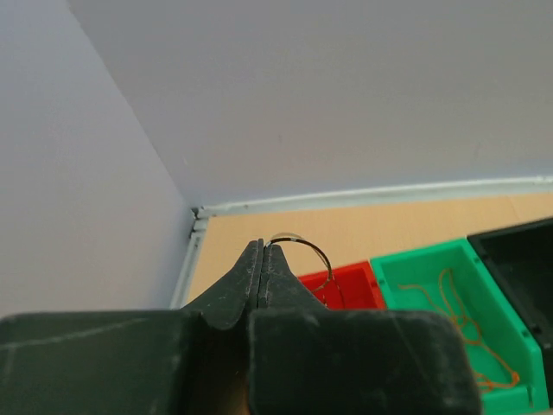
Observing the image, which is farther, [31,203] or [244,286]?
[31,203]

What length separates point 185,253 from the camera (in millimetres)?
624

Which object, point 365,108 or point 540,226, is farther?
point 365,108

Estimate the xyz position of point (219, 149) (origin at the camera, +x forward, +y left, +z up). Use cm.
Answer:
(56.2, 10.0, 10.5)

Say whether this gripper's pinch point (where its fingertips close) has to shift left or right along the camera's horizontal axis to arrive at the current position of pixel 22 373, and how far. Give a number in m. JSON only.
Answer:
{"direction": "left", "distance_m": 0.018}

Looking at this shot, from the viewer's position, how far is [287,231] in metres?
0.577

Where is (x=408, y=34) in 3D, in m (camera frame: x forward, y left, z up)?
(0.401, -0.155, 0.213)

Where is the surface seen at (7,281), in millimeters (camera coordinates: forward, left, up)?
(307, 250, -63)

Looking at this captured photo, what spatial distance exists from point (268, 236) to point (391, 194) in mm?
227

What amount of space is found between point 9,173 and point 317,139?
15.30 inches

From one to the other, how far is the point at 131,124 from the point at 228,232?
0.235 metres

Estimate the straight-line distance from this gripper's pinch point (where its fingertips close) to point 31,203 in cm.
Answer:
30.8

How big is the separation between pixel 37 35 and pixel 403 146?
0.489 metres

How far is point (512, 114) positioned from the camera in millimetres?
468

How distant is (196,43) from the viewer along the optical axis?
430mm

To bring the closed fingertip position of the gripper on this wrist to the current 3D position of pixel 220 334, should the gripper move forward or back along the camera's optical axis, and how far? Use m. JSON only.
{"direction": "back", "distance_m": 0.107}

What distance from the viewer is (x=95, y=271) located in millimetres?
415

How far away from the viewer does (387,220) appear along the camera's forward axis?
54.8 cm

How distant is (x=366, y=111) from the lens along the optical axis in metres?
0.485

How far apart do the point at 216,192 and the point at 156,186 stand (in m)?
0.117

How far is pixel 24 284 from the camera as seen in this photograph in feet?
1.063

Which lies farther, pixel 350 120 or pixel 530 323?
pixel 350 120

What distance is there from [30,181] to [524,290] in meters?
0.584

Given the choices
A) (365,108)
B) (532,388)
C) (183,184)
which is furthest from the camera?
(183,184)

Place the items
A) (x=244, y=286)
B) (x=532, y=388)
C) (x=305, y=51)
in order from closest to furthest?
1. (x=244, y=286)
2. (x=532, y=388)
3. (x=305, y=51)

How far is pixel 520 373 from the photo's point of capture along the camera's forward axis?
33.6 cm

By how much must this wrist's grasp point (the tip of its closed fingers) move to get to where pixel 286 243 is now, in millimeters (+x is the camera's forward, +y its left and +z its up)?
(409, -18, -35)
